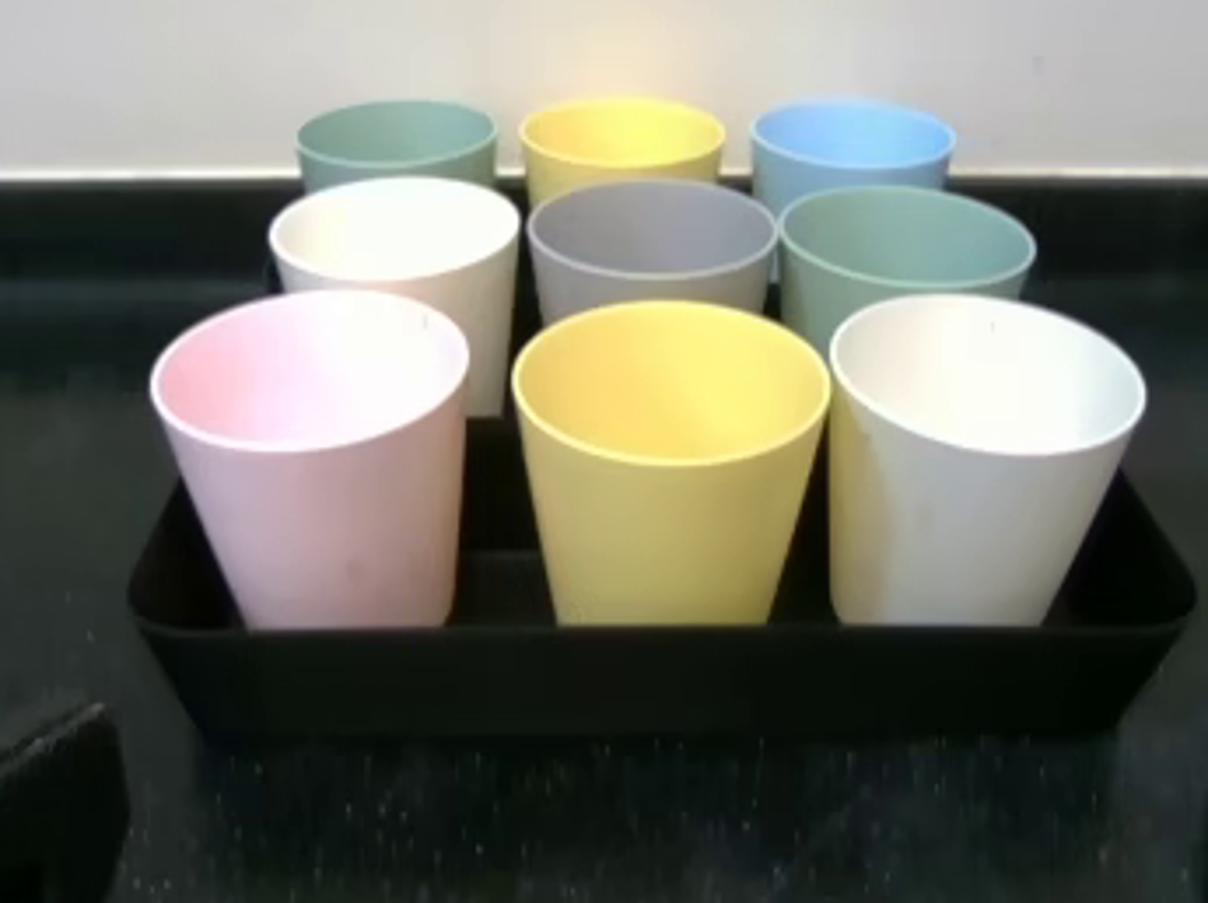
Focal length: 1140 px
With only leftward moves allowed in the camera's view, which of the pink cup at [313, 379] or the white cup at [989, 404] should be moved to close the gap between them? The white cup.
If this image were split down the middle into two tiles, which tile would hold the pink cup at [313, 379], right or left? Left.
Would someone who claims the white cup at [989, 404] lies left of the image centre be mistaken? Yes.
